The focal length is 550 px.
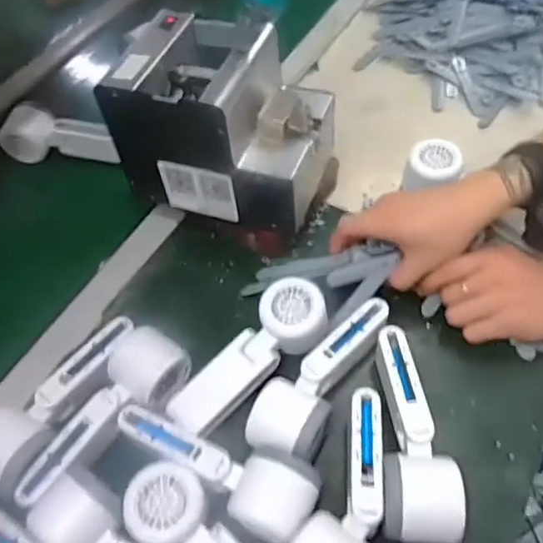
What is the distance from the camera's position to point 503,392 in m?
0.476

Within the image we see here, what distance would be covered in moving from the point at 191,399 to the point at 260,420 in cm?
6.5

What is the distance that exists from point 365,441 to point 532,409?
15.5 centimetres

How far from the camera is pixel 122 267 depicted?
1.827 ft

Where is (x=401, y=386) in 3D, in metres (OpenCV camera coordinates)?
(0.104, 0.091, 0.439)

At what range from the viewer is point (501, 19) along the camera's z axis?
706mm

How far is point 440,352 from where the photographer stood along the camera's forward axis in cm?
50.0

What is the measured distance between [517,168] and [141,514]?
40.8 cm

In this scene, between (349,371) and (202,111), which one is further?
(349,371)

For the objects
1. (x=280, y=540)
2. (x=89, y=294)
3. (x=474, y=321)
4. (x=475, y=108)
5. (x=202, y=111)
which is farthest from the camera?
(x=475, y=108)

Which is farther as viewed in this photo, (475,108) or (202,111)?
(475,108)

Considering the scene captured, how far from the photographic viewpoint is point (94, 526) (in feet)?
1.273

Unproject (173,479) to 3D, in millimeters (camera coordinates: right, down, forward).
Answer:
(-71, 151, 397)

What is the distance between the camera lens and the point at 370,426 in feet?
1.401

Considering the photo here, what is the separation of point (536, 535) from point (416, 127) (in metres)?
0.609

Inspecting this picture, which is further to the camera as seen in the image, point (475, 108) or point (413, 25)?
point (413, 25)

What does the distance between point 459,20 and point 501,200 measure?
1.209 ft

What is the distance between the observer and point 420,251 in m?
0.495

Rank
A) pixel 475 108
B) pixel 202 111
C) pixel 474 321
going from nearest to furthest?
pixel 202 111, pixel 474 321, pixel 475 108

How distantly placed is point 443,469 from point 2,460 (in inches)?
12.92

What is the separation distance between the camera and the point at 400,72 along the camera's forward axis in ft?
2.388

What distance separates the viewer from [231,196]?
0.508 meters

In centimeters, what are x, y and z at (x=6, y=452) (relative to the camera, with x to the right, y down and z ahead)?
(-20.4, 13.9, 41.5)
